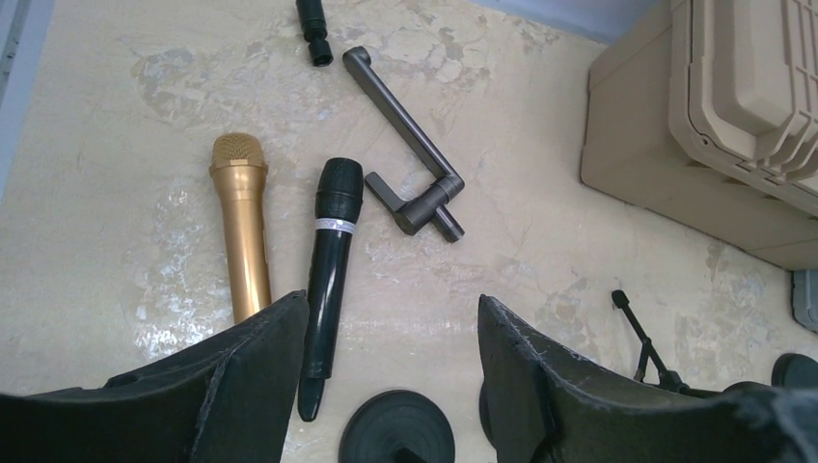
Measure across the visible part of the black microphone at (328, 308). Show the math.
Actual span: about 21.5 cm
Edge pixels: (321, 398), (342, 159)
Apparent span = sqrt((342 - 321)^2 + (398 - 159)^2) = 240 px
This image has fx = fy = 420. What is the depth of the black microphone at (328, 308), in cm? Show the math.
Distance from the camera = focal length * actual span / apparent span = 420 * 21.5 / 240 = 37.6 cm
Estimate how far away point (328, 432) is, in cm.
36.7
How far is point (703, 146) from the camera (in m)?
0.371
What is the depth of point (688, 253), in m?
0.575
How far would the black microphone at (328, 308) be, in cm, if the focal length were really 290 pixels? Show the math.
Distance from the camera = focal length * actual span / apparent span = 290 * 21.5 / 240 = 26.0 cm
